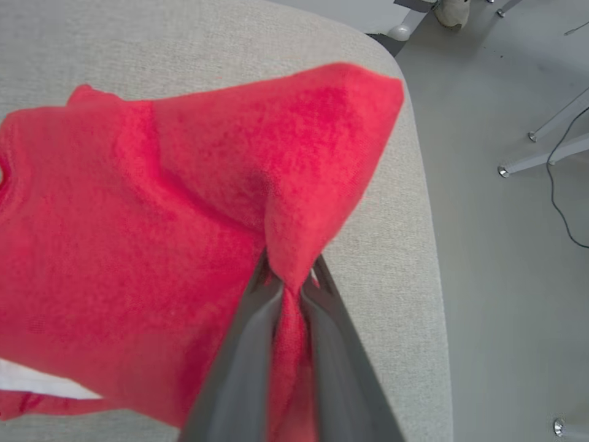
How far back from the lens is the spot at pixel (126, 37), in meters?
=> 0.225
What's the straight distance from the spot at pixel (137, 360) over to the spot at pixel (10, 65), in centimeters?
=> 21.7
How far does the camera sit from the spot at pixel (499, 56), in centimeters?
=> 113.0
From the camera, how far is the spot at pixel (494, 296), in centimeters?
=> 84.4
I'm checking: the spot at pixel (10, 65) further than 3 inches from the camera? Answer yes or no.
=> Yes
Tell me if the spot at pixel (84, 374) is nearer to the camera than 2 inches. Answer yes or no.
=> No
